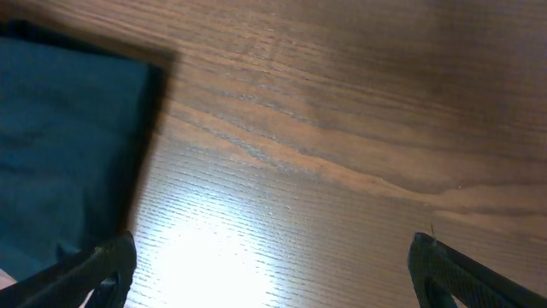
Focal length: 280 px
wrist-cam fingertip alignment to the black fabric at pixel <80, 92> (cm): left by 17, then up by 2
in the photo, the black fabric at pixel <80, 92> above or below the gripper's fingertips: above
